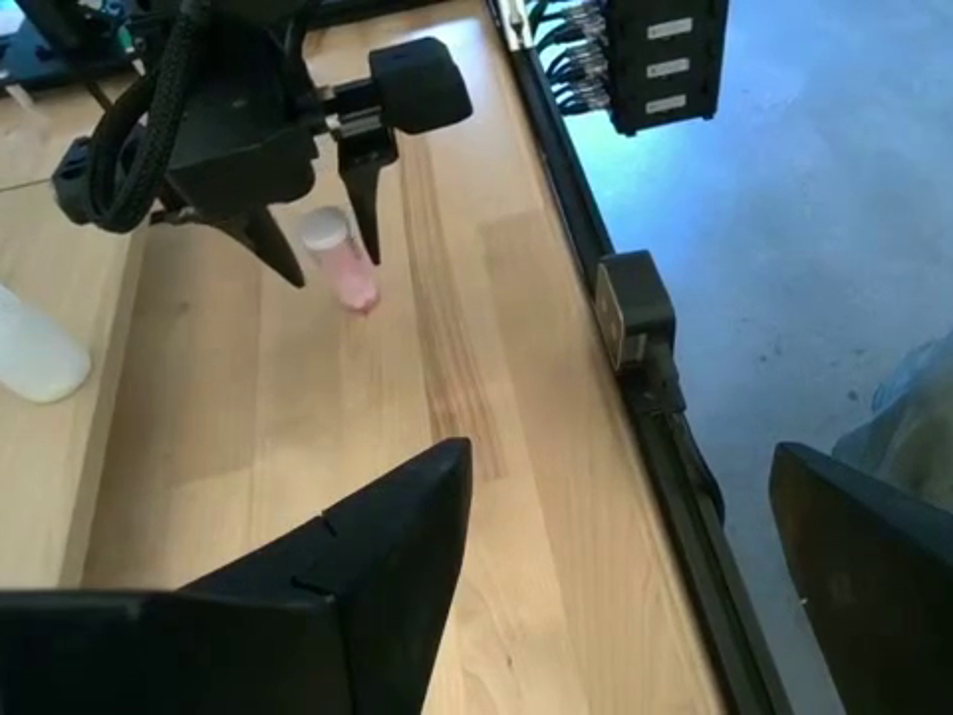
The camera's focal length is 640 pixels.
Suppose two copies of the pink bottle at column 328, row 239 slid sideways at the same speed in opposite directions. Which way, right or left, is the one that exits the photo last going?
right

If a cloth is pulled across the picture starting from the left edge, which gets covered first: the white bottle at column 6, row 338 or the pink bottle at column 328, row 239?
the white bottle

If the white bottle at column 6, row 338 were slid straight up to the top edge of the photo, would it still be in the left half?
yes

